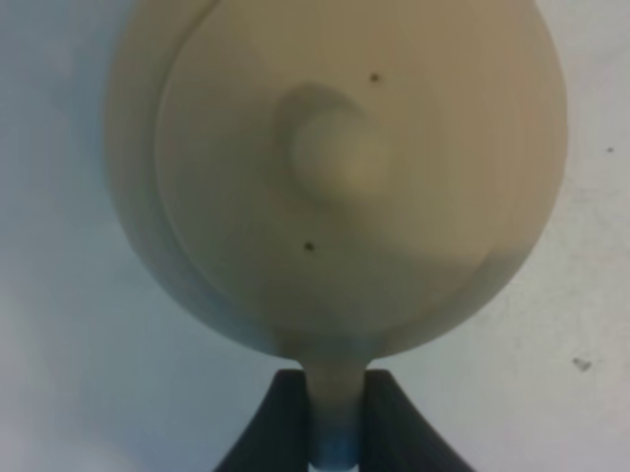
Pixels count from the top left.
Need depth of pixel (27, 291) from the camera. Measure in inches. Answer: 9.2 inches.
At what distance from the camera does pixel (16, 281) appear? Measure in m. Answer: 0.232 metres.
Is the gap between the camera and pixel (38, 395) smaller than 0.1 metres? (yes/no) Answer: No.
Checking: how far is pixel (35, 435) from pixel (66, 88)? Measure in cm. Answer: 14.7 centimetres.
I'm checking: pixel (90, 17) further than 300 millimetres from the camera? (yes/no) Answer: No.
